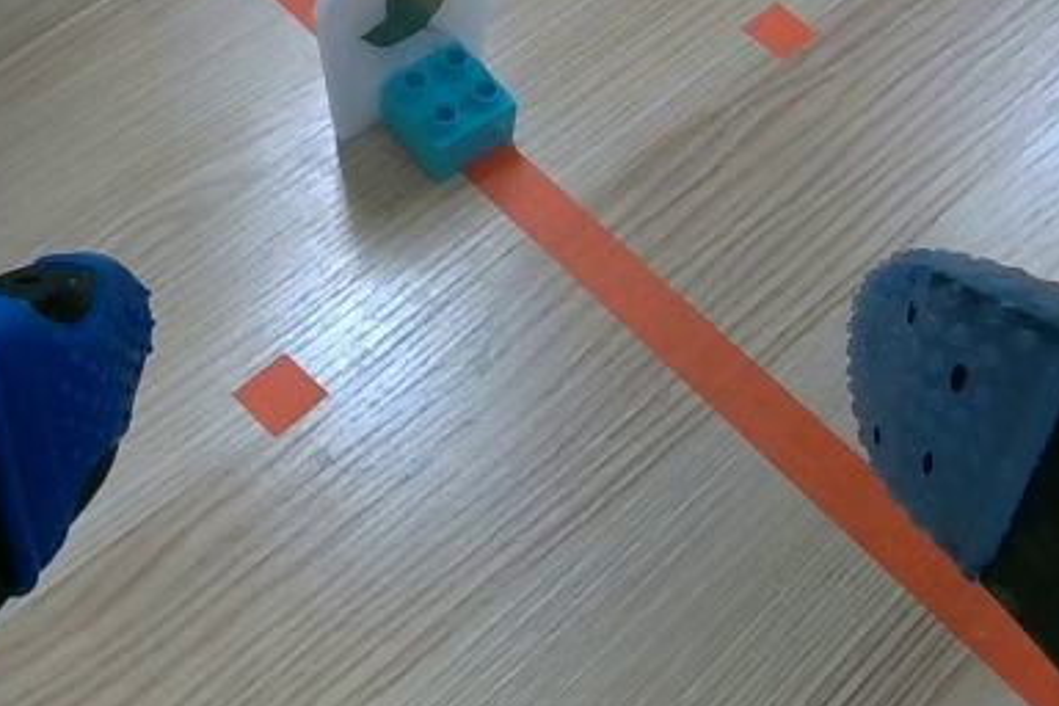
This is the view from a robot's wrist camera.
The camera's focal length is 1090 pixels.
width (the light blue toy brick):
3.6 cm
